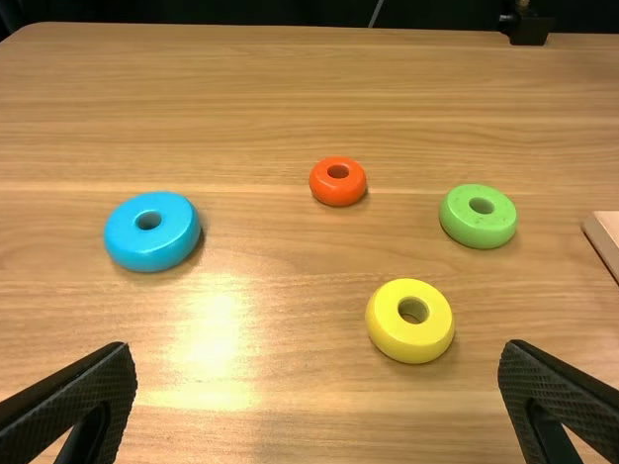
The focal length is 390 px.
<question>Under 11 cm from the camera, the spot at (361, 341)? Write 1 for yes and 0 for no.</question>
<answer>0</answer>
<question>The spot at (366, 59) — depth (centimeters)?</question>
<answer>Its depth is about 47.3 cm.</answer>
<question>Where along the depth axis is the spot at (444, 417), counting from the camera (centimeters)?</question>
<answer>It's 19.0 cm away.</answer>
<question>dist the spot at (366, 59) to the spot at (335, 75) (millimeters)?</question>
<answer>It comes to 60 mm.</answer>
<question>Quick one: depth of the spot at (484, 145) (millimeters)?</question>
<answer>Depth: 352 mm.</answer>
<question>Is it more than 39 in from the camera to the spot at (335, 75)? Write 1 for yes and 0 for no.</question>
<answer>0</answer>
